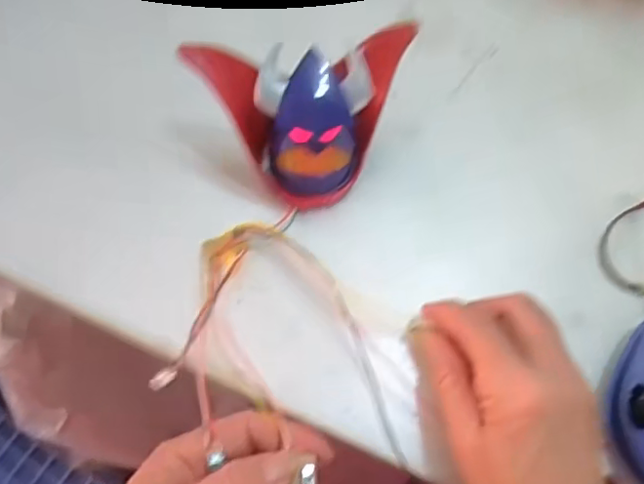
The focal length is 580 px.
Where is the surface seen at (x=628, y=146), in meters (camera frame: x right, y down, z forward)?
(0.198, -0.061, 0.375)

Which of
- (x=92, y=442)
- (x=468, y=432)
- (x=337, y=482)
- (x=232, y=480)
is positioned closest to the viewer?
(x=232, y=480)

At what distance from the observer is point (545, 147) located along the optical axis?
0.379m

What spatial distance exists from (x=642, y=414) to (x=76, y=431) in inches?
19.22

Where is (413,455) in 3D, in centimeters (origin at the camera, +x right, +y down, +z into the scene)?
(4.7, 11.1, 30.2)

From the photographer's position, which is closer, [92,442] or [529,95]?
[529,95]

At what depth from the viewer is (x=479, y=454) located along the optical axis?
0.263 m

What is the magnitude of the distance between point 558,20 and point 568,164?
4.72 inches

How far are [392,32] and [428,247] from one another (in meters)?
0.128

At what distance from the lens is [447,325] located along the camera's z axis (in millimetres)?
294

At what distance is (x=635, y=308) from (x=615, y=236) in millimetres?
46

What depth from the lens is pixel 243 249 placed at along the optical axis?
12.84 inches

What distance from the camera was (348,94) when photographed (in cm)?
31.8

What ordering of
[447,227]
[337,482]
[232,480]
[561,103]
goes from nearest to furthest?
[232,480] → [447,227] → [561,103] → [337,482]

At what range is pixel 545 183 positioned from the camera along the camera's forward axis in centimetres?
36.8

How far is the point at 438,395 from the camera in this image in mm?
293

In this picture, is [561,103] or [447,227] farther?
[561,103]

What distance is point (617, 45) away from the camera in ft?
1.354

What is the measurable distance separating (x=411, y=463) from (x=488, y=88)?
0.249m

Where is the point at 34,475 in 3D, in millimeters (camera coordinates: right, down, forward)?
(-310, 252, 627)

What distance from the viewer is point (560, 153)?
0.376 meters

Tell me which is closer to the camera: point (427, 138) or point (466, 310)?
point (466, 310)

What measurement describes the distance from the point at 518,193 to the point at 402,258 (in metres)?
0.087
